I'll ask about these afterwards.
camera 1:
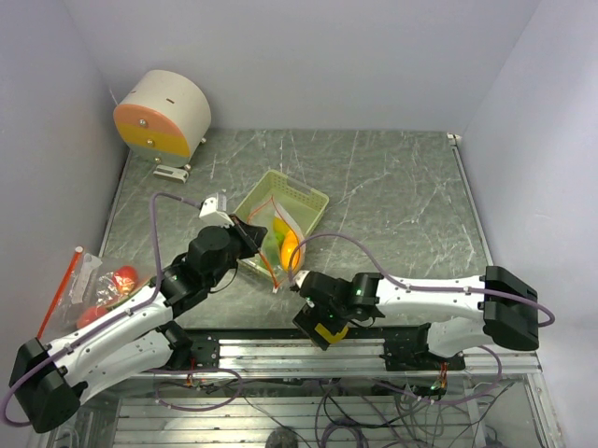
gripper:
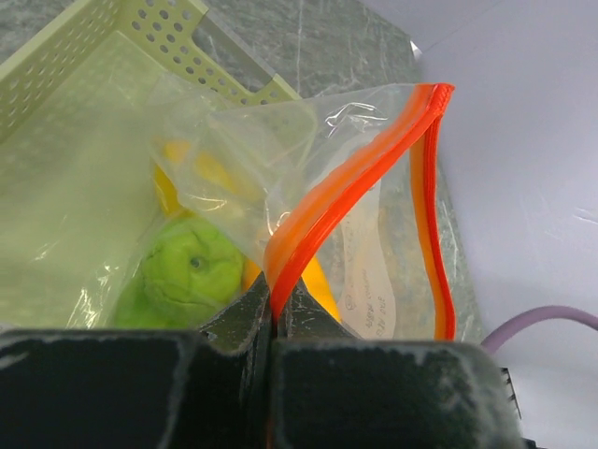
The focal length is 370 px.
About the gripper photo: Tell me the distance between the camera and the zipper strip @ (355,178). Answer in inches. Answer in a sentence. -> The distance from the camera to the zipper strip @ (355,178) is 4.3 inches.
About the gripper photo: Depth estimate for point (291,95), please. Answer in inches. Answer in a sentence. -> The estimated depth of point (291,95) from the camera is 14.3 inches.
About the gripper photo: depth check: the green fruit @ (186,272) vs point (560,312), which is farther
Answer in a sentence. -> Of the green fruit @ (186,272) and point (560,312), the camera is farther from point (560,312).
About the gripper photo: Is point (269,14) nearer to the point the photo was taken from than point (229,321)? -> No.
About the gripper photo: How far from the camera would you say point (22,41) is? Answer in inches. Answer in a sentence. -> The camera sees point (22,41) at a depth of 11.4 inches.
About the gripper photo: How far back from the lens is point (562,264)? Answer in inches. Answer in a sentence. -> Point (562,264) lies at roughly 25.2 inches from the camera.
